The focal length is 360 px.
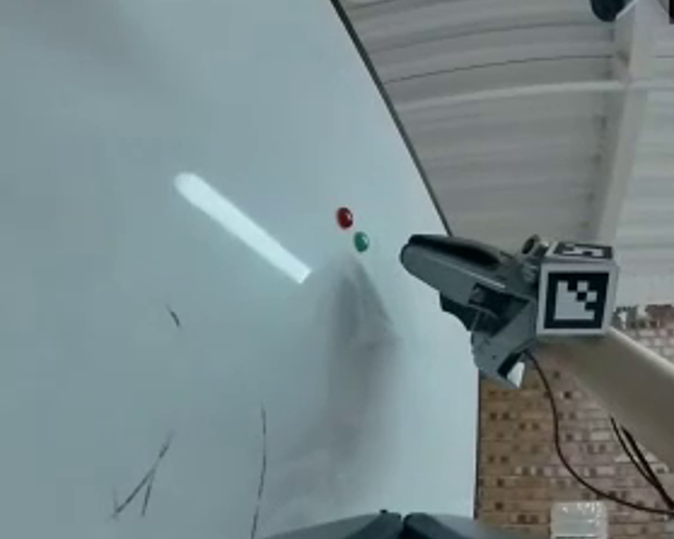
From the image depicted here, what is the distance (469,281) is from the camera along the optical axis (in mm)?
298

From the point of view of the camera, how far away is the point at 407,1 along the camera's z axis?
1429mm

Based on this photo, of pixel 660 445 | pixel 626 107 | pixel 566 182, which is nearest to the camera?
pixel 660 445

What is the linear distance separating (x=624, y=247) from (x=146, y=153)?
2881 millimetres

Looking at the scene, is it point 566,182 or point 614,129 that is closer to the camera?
point 614,129

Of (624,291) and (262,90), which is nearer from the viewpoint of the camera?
(262,90)

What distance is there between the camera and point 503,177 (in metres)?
2.03

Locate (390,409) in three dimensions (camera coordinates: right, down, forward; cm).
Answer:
(5.8, 16.1, 39.4)

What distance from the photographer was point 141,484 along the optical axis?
0.16 metres

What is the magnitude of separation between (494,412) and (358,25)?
2.17 metres

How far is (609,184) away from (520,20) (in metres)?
1.00

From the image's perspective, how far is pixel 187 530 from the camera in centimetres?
17.0

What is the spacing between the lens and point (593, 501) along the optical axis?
122.1cm

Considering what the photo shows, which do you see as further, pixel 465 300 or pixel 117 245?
pixel 465 300

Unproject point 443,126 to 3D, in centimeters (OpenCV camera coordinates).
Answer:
(55.3, -78.9, 188.3)

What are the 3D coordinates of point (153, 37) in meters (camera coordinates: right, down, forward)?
(-0.120, -0.148, 0.211)

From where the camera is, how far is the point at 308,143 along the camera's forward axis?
0.34 m

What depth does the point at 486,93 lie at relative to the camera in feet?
4.72

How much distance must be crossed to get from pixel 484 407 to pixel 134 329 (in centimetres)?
214.5

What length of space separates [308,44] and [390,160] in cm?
19.7

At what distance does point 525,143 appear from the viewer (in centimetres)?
181.7

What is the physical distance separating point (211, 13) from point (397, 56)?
1.66m

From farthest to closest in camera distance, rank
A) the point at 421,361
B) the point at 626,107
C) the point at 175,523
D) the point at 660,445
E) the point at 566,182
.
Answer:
the point at 566,182, the point at 626,107, the point at 421,361, the point at 660,445, the point at 175,523
